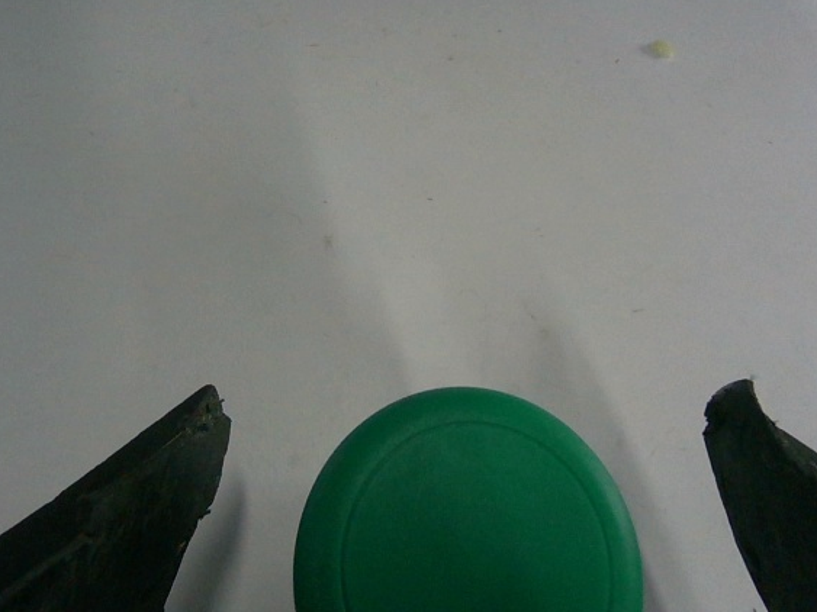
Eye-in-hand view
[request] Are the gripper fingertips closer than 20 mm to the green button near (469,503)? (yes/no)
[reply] no
